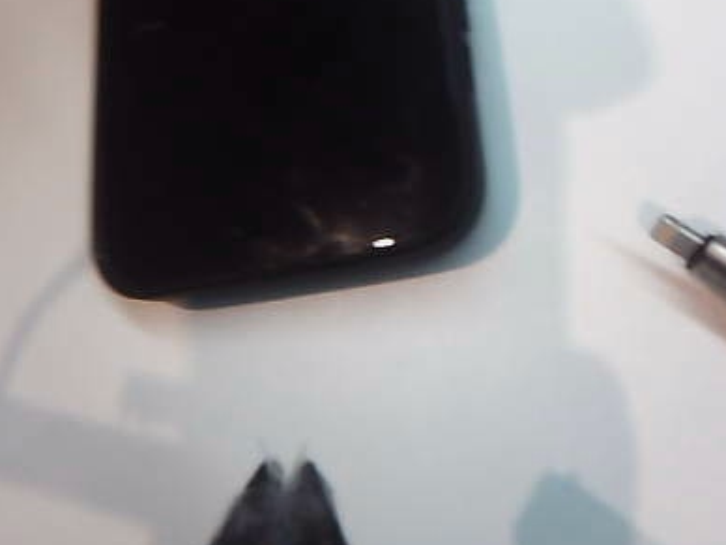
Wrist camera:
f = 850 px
* **the black phone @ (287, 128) forward offset from the fingertips along the tool axis:** 8 cm.
